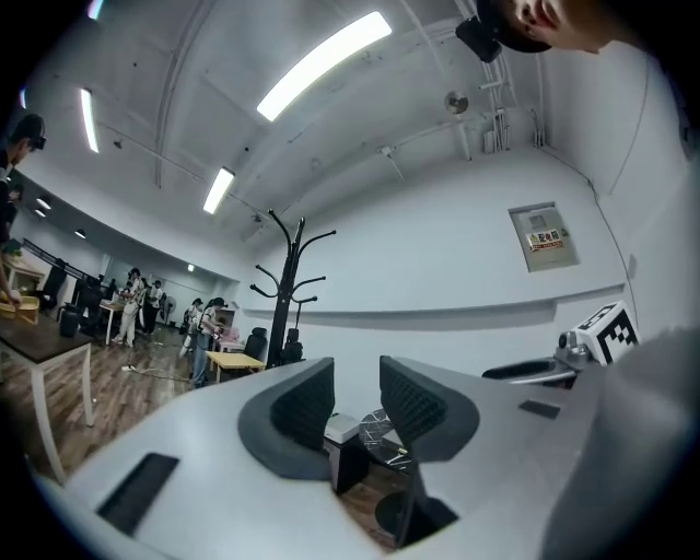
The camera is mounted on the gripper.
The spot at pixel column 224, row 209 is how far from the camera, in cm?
260.0

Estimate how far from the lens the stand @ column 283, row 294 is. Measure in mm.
612

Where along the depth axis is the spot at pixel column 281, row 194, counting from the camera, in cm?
250.2

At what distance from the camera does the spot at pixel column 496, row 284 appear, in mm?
956

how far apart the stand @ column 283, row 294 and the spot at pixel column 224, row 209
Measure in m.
3.287

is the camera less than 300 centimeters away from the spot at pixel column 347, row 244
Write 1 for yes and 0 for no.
1

